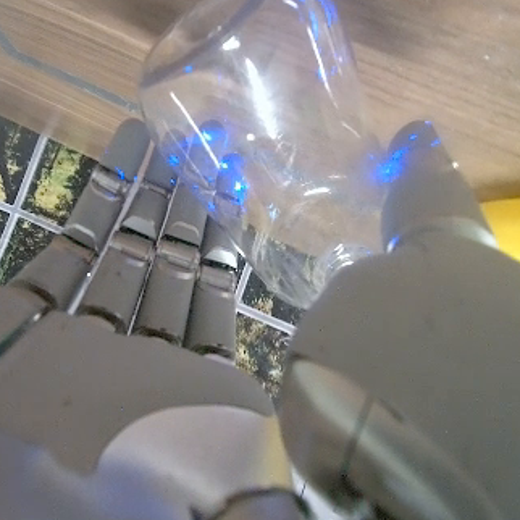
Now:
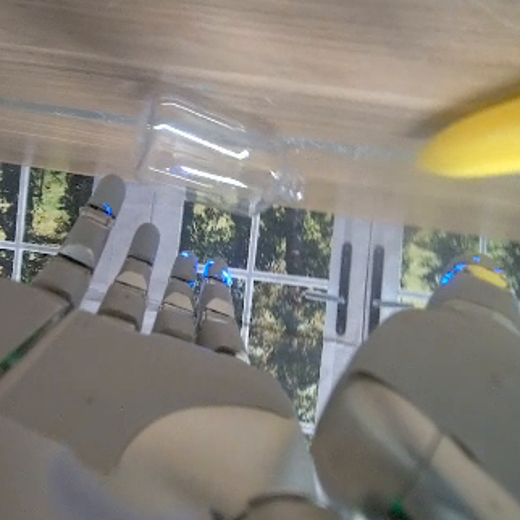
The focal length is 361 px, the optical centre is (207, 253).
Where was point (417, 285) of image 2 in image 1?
hidden
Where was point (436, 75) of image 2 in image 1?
[460, 150]
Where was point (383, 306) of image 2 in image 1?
hidden
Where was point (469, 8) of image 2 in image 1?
[506, 88]
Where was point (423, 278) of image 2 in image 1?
hidden
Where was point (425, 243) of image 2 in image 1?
hidden
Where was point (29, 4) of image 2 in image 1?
out of view
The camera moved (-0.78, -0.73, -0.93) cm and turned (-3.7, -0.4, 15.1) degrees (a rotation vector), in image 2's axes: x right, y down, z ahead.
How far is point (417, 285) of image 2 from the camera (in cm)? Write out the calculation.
Same point in image 1: hidden, so can't triangulate
Depth ~ 53.8 cm
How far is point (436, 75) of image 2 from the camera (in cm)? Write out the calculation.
Same point in image 1: (460, 150)
Lens distortion: small, but non-square pixels can throw off triangulation
Depth ~ 20.1 cm
